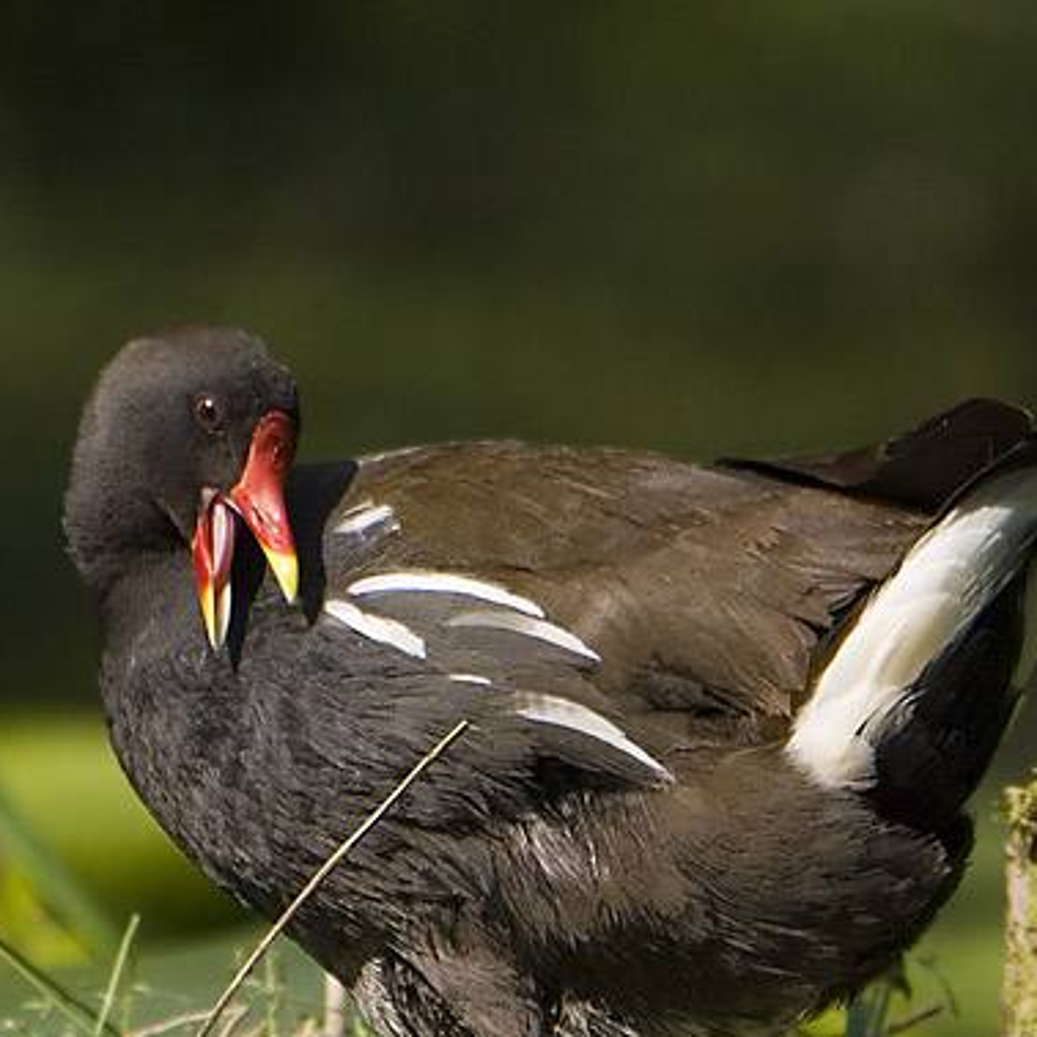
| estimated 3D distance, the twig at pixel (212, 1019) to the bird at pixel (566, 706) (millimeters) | 143 |
